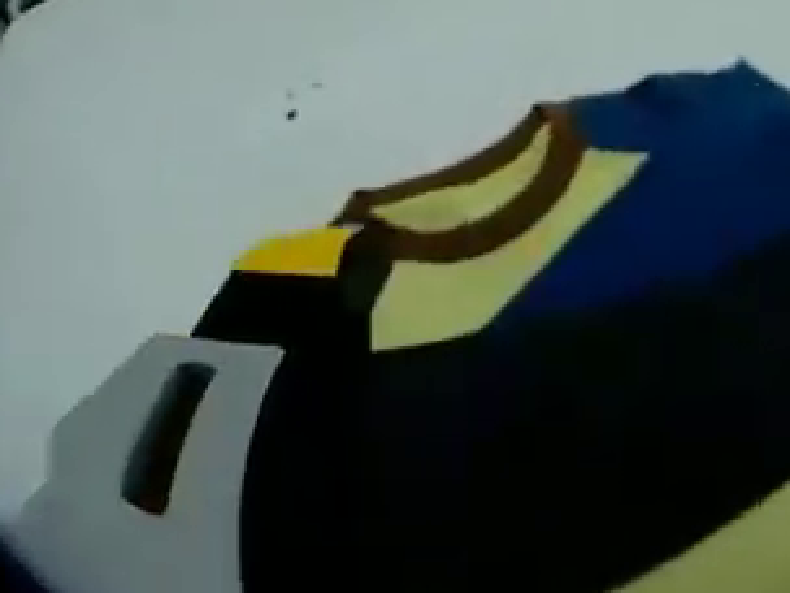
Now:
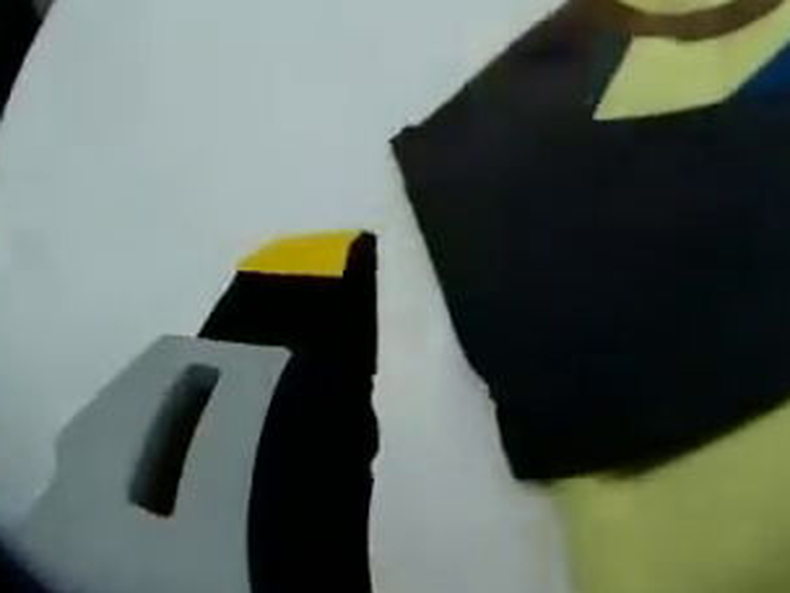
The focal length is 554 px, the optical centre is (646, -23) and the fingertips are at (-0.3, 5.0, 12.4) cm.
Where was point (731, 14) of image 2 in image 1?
[498, 226]
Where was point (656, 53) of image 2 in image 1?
[417, 278]
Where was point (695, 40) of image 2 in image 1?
[458, 260]
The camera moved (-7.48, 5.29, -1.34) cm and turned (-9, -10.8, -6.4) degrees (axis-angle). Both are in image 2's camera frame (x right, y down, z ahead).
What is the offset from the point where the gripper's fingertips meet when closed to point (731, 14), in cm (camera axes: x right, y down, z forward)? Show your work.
Same point in image 1: (498, 226)
Lens distortion: too large to triangulate
Depth ≈ 26.9 cm
Right of the camera = (x − centre x) × depth / focal length = (731 − 646) × 26.9 / 554 = 4.1 cm
Down from the camera = (y − centre y) × depth / focal length = (14 − (-23)) × 26.9 / 554 = 1.8 cm
Offset = (right, down, depth) − fingertips = (4.1, 1.8, 26.9) − (-0.3, 5.0, 12.4) = (4.4, -3.2, 14.5) cm
Between the fingers? no
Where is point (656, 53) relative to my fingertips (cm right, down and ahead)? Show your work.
Same point in image 1: (417, 278)
Lens distortion: too large to triangulate
Depth ≈ 25.0 cm
Right of the camera = (x − centre x) × depth / focal length = (656 − 646) × 25.0 / 554 = 0.5 cm
Down from the camera = (y − centre y) × depth / focal length = (53 − (-23)) × 25.0 / 554 = 3.4 cm
Offset = (right, down, depth) − fingertips = (0.5, 3.4, 25.0) − (-0.3, 5.0, 12.4) = (0.8, -1.6, 12.6) cm
Between the fingers? no
